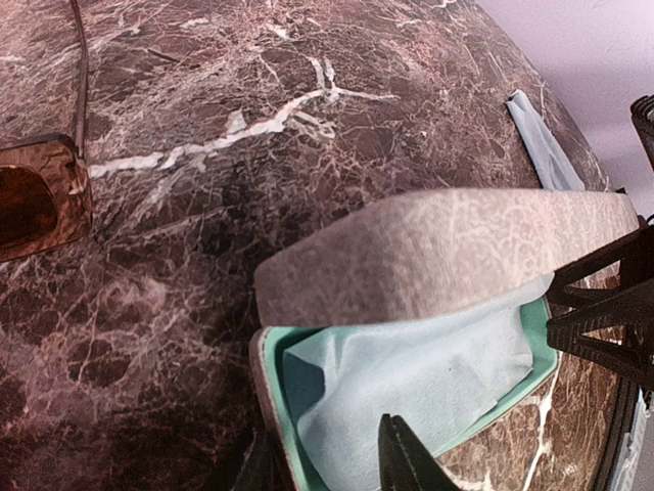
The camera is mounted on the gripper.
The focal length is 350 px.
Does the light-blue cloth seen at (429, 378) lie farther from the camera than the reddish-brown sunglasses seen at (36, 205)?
yep
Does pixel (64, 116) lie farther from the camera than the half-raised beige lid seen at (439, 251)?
yep
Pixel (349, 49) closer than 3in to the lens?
nope
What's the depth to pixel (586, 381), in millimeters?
197mm
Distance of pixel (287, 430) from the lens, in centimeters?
9.3cm
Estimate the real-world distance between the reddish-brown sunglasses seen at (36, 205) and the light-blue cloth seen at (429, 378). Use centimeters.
15.6cm
